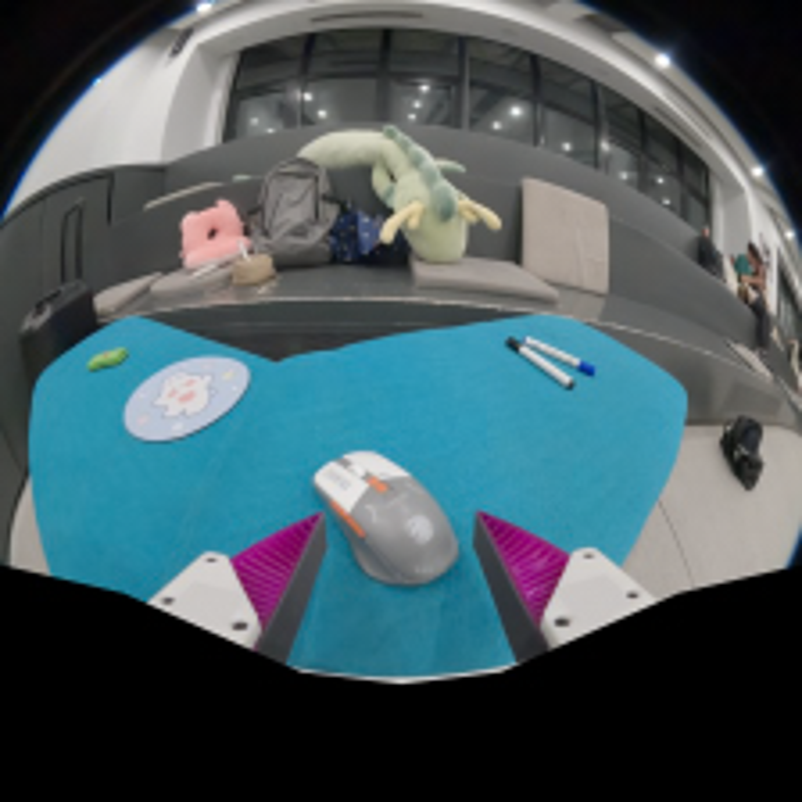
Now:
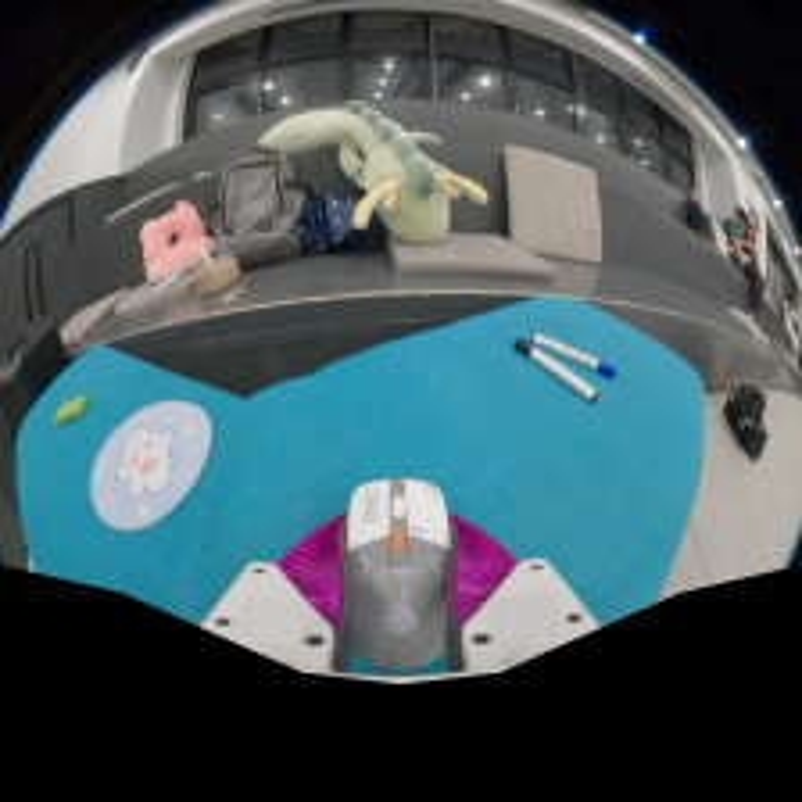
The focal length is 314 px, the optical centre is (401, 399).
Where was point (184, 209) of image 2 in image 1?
[224, 207]
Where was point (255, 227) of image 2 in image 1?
[291, 232]
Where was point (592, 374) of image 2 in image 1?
[572, 369]
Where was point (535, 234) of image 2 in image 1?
[544, 262]
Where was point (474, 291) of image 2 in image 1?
[480, 305]
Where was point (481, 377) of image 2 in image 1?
[475, 362]
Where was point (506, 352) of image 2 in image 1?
[499, 347]
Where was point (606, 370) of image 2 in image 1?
[586, 368]
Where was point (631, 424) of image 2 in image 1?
[604, 409]
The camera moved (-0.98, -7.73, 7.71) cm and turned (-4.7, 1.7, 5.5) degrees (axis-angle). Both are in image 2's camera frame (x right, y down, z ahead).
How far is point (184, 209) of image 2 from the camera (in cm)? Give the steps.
In image 1: (224, 207)
Lens distortion: too large to triangulate
Depth ≈ 79.9 cm
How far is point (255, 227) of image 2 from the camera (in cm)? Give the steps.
In image 1: (291, 232)
Lens distortion: too large to triangulate
Depth ≈ 81.4 cm
